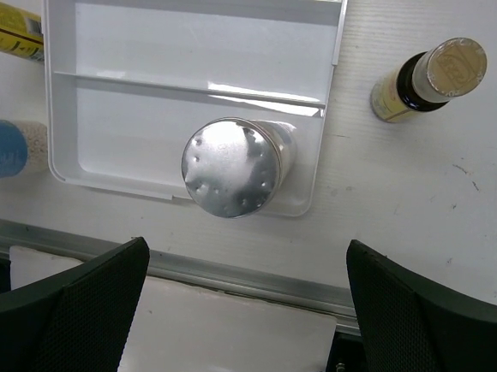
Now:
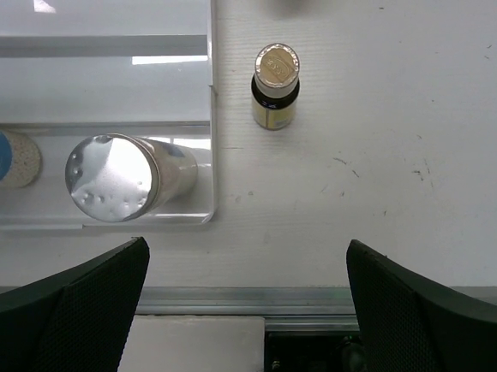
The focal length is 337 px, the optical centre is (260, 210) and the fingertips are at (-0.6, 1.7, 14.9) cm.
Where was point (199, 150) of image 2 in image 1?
[302, 134]
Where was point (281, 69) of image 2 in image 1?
[460, 73]
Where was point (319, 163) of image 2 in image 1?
[434, 168]
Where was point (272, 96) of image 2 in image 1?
[429, 99]
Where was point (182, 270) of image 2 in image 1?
[260, 255]
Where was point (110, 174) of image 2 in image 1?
[232, 166]
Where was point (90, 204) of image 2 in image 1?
[203, 194]
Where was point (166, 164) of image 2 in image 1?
[283, 155]
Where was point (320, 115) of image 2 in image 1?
[455, 115]
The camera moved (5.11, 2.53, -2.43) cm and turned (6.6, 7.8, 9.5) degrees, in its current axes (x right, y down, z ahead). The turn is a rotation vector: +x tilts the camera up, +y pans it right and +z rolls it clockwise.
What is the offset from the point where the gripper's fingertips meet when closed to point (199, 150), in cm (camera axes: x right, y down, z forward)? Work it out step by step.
Match in image 1: (302, 134)
Lens distortion: small
Corrected for the turn = (302, 134) rotated by (-6.6, -7.8, -9.5) degrees = (246, 172)
Disparity in x = 246 − 199 = 47 px
Pixels from centre = 246 − 260 = -14 px
Depth = (focal length × move right − pixels from centre × move ahead) / disparity = (337 × 5.11 − (-14) × (-2.43)) / 47 = (1722.07 − 34.02) / 47 = 1688.05 / 47 = 35.9 cm
Right of the camera = (x − centre x) × depth / focal length = (199 − 260) × 35.9 / 337 = -6.5 cm
Down from the camera = (y − centre y) × depth / focal length = (150 − 210) × 35.9 / 337 = -6.4 cm
Offset = (right, down, depth) − fingertips = (-6.5, -6.4, 35.9) − (-0.6, 1.7, 14.9) = (-5.9, -8.1, 21.0) cm
Is that point where the fingertips would close? no
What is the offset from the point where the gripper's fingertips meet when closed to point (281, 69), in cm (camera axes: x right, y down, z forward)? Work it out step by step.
Match in image 1: (460, 73)
Lens distortion: small
Corrected for the turn = (460, 73) rotated by (-6.6, -7.8, -9.5) degrees = (377, 99)
Disparity in x = 377 − 281 = 96 px
Pixels from centre = 377 − 260 = 117 px
Depth = (focal length × move right − pixels from centre × move ahead) / disparity = (337 × 5.11 − 117 × (-2.43)) / 96 = (1722.07 − (-284.31)) / 96 = 2006.38 / 96 = 20.9 cm
Right of the camera = (x − centre x) × depth / focal length = (281 − 260) × 20.9 / 337 = 1.3 cm
Down from the camera = (y − centre y) × depth / focal length = (69 − 210) × 20.9 / 337 = -8.7 cm
Offset = (right, down, depth) − fingertips = (1.3, -8.7, 20.9) − (-0.6, 1.7, 14.9) = (1.9, -10.4, 6.0) cm
Is that point where the fingertips would close? no
